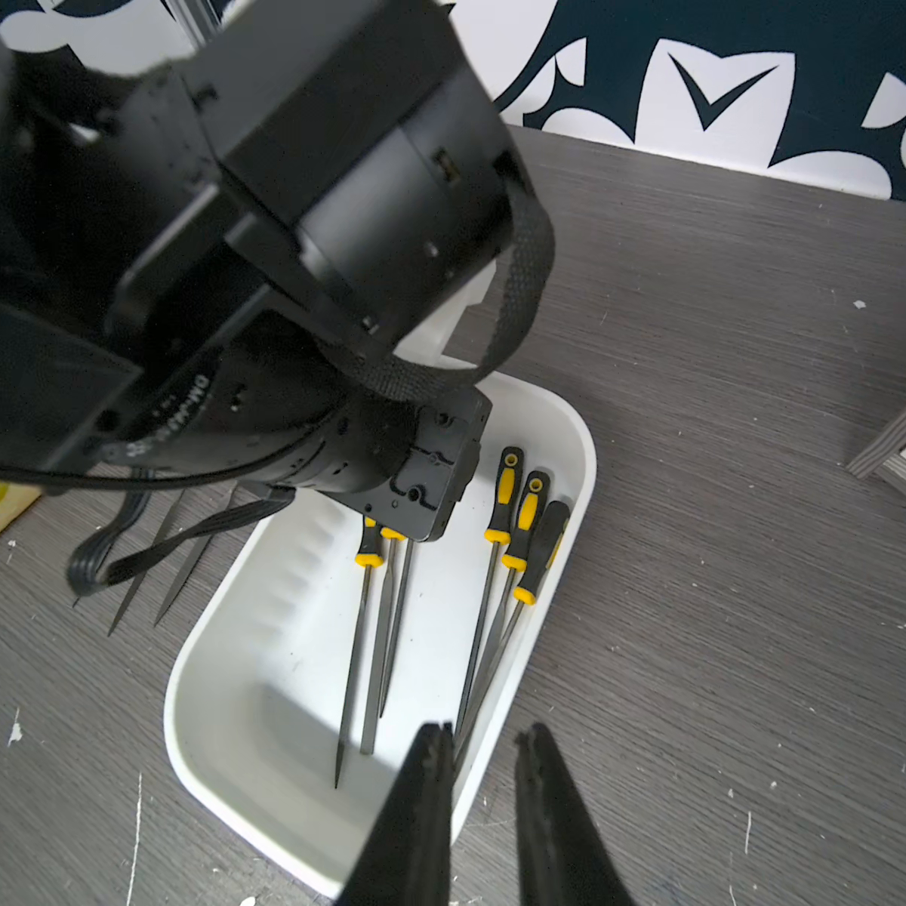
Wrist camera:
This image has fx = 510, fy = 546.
Compute the distance between the fingertips and the black-and-yellow-handled steel file seen at (370, 549).
A: 40.2 centimeters B: 24.1 centimeters C: 67.0 centimeters
Answer: B: 24.1 centimeters
